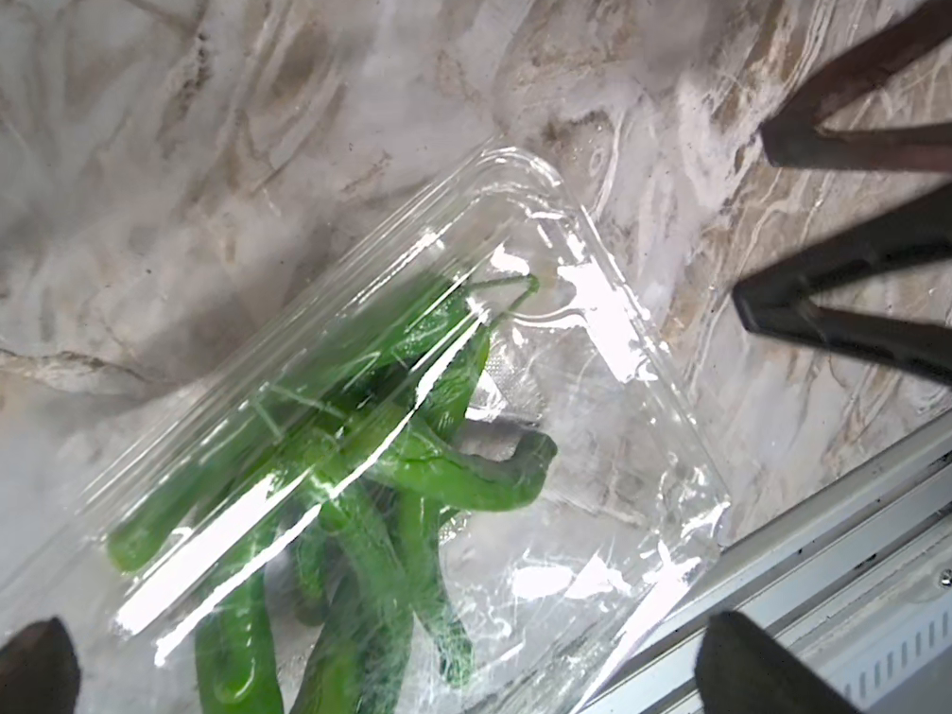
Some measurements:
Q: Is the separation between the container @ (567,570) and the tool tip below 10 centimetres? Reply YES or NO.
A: NO.
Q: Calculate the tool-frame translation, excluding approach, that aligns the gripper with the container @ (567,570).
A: Right by 7.1 centimetres, then down by 12.4 centimetres.
